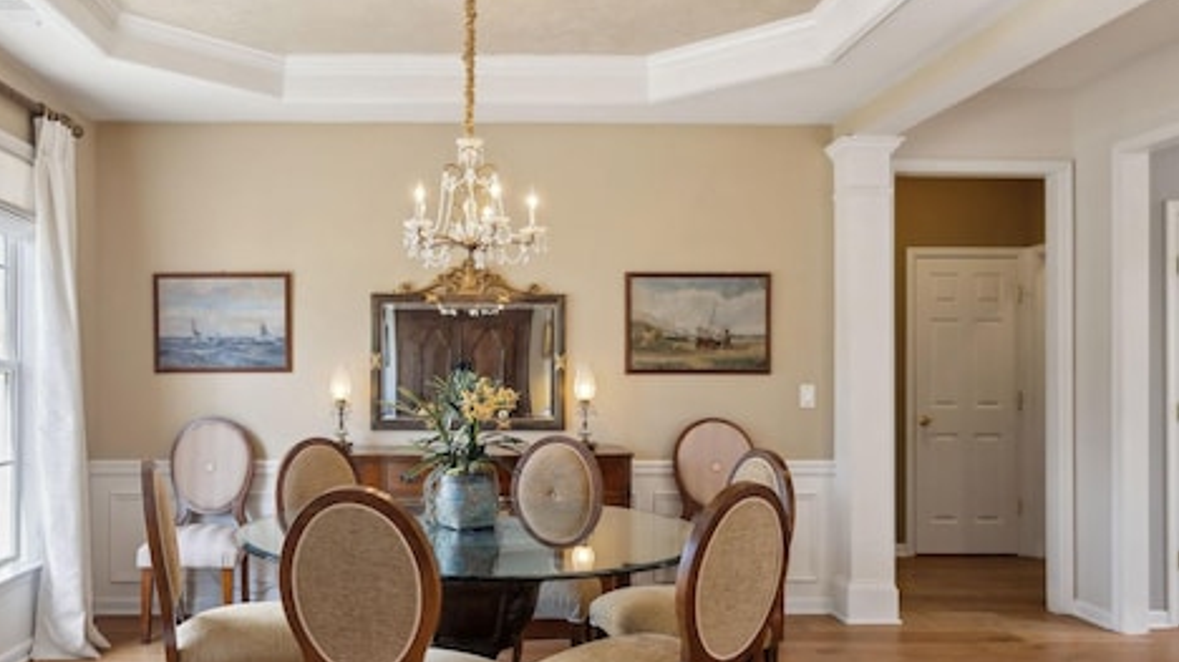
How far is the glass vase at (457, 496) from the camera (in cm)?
327.3
